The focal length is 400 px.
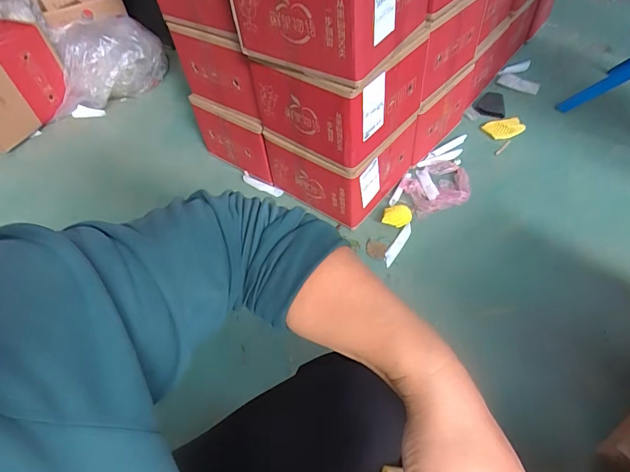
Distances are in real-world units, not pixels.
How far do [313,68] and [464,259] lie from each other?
0.625 meters

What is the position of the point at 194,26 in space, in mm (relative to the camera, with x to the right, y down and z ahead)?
(-300, -522, 1005)

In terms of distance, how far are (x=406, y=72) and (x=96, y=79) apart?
126.2 centimetres

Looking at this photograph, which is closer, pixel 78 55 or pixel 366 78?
pixel 366 78

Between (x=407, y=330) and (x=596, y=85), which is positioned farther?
(x=596, y=85)

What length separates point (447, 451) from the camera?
0.215 metres

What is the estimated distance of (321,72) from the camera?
2.528 feet

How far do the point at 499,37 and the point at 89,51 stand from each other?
4.898 ft

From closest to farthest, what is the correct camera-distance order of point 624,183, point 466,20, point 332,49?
point 332,49
point 466,20
point 624,183

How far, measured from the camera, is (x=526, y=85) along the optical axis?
54.55 inches

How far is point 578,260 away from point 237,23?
1.006 metres

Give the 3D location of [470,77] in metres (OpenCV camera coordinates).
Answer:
(0.455, -0.465, 1.186)

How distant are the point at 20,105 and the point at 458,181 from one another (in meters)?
1.573

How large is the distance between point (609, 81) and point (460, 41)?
1.711 ft

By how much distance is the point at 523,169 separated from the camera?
1.195 meters

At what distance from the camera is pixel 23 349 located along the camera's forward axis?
17.1 cm

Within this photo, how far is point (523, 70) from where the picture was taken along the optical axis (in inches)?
56.37

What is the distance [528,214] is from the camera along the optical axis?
3.559 ft

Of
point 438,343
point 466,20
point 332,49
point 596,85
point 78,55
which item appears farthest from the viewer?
point 78,55

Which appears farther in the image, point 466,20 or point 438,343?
point 466,20

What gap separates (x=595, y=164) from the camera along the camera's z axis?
1.170 meters

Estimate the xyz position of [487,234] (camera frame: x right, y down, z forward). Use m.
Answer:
(0.458, -0.004, 1.074)

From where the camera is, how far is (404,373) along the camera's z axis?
0.802ft
